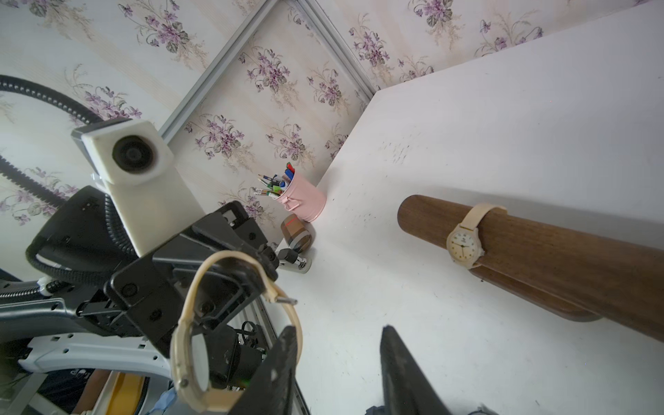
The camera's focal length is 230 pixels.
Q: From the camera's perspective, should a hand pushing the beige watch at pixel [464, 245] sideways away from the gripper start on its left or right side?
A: Left
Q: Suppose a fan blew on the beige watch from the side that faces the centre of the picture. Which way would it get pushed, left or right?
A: Right
